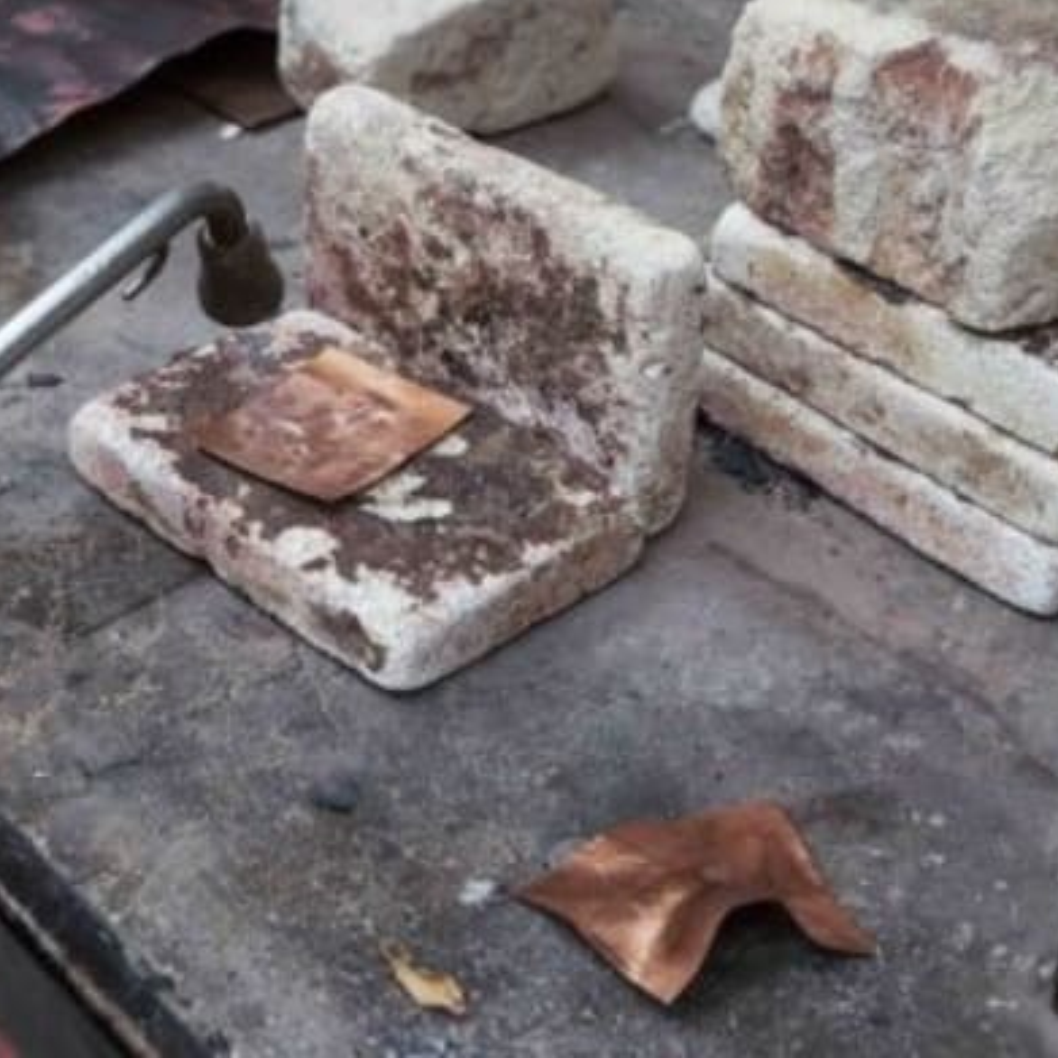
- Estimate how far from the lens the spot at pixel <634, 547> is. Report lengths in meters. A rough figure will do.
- approximately 1.10 m
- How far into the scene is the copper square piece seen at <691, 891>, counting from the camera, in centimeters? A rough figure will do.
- approximately 96 cm
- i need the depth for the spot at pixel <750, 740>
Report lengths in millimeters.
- approximately 1032 mm
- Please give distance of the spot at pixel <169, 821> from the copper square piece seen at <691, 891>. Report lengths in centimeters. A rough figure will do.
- approximately 16 cm
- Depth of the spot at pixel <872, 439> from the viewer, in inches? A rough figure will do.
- approximately 44 in
